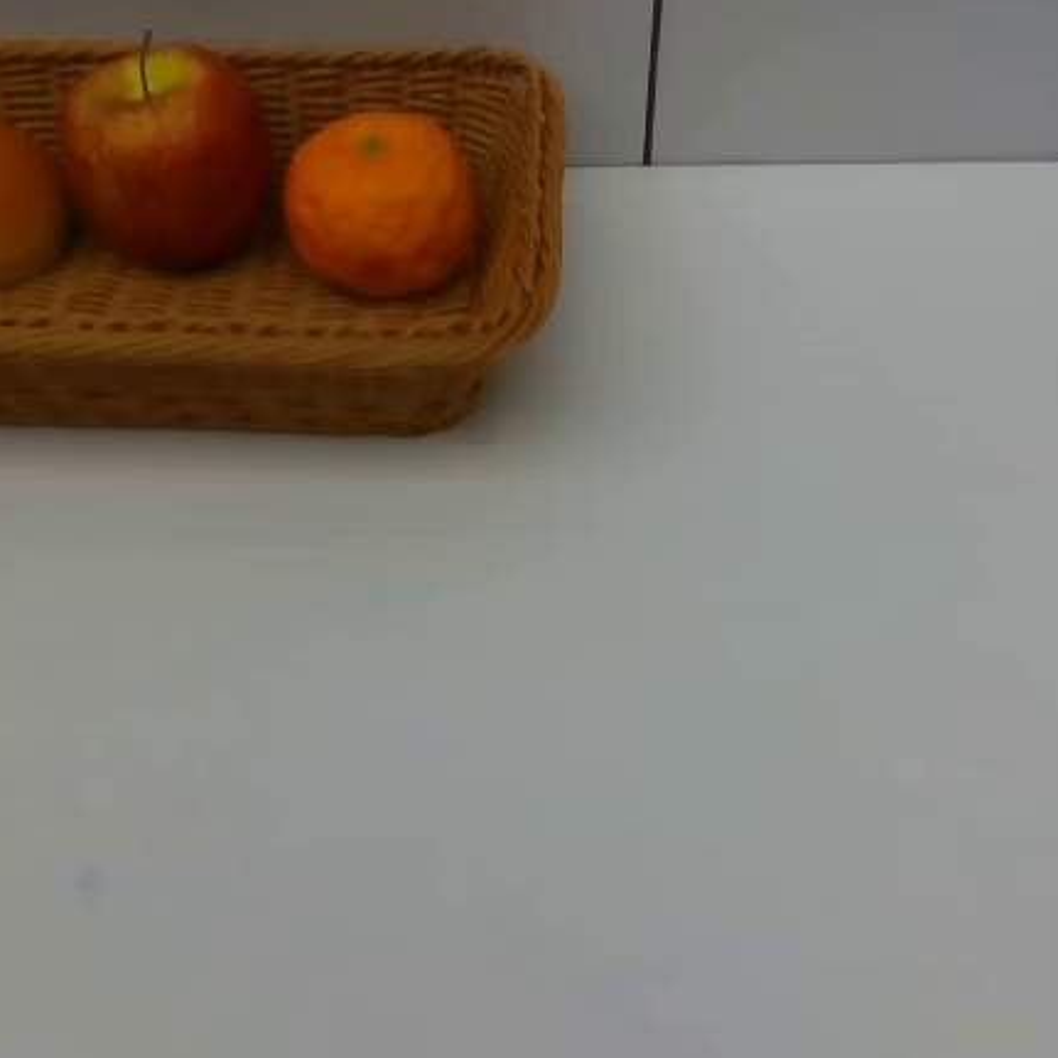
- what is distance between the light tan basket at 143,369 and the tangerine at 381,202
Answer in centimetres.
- Roughly 11cm
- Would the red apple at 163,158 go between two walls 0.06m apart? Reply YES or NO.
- NO
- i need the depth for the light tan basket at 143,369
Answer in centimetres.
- Roughly 52cm
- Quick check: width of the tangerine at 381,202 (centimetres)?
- Roughly 8cm
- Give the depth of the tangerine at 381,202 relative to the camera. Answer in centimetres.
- Roughly 57cm
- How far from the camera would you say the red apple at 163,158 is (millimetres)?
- Roughly 570mm
